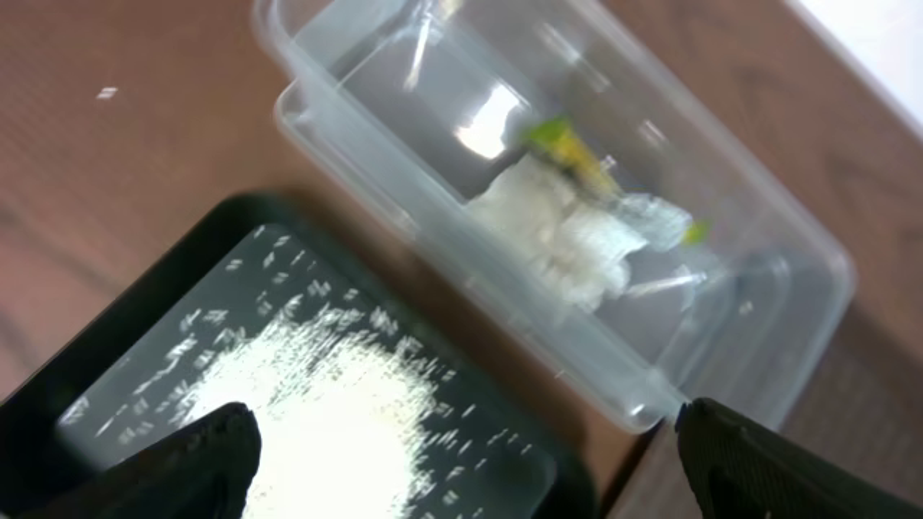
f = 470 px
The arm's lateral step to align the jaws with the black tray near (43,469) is 21.6 centimetres to the left.
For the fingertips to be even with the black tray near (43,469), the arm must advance 9.6 centimetres.
